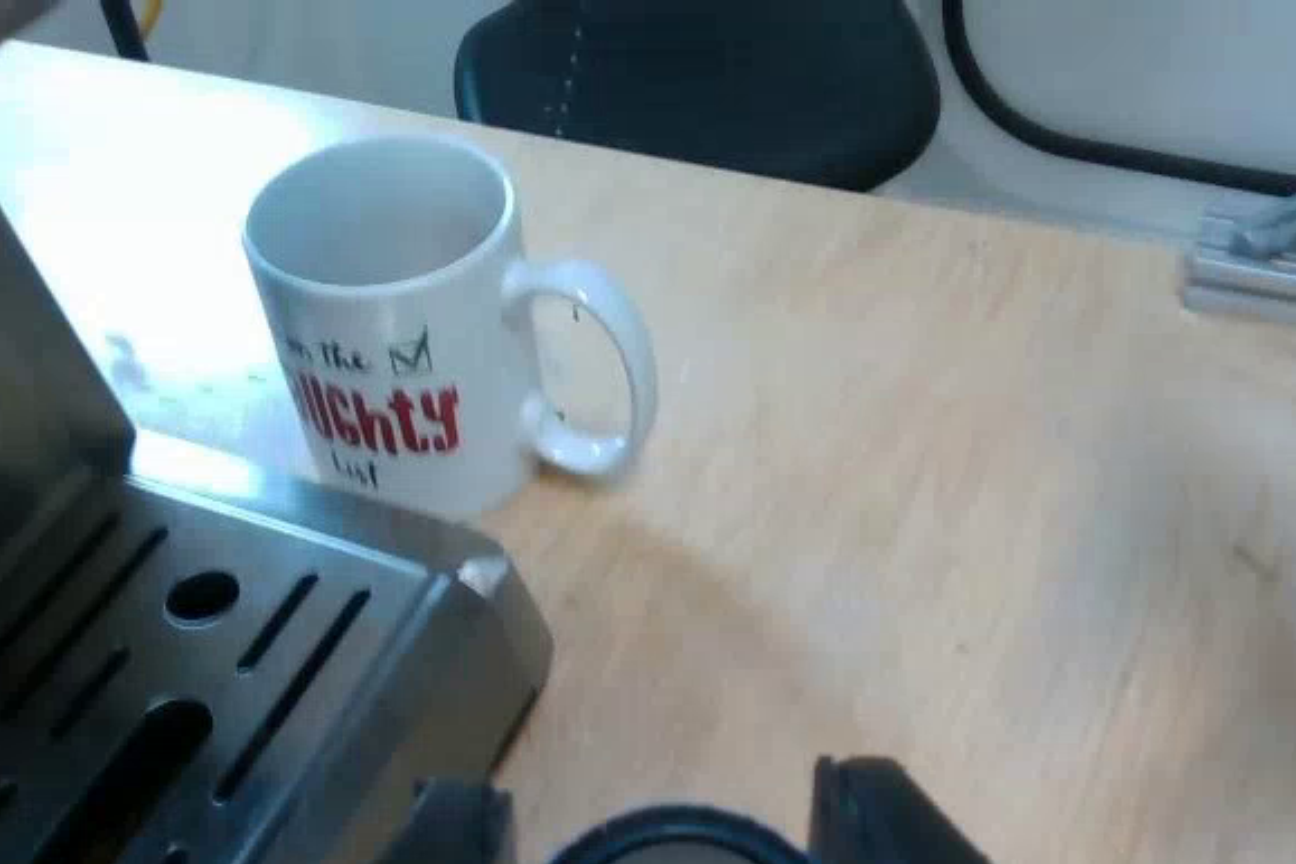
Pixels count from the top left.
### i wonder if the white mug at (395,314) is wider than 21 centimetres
nope

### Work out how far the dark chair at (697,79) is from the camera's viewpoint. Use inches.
roughly 37 inches

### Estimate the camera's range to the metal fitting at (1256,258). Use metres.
roughly 0.49 metres

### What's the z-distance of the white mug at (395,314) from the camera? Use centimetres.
roughly 38 centimetres

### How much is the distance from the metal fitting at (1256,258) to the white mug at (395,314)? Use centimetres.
roughly 31 centimetres

